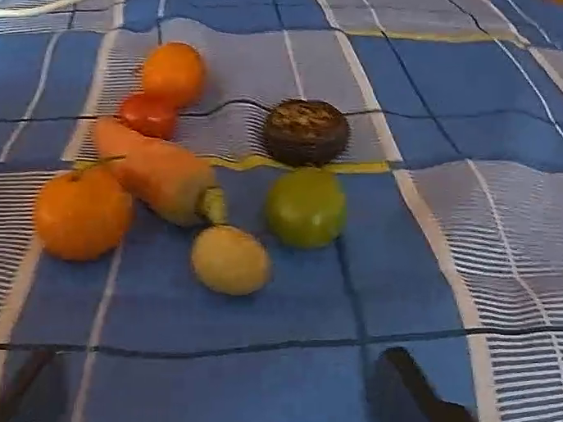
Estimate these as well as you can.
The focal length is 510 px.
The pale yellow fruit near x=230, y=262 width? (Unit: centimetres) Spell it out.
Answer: Three centimetres.
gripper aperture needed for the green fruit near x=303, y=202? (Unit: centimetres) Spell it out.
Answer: Three centimetres.
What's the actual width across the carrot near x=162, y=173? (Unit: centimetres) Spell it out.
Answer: Three centimetres.
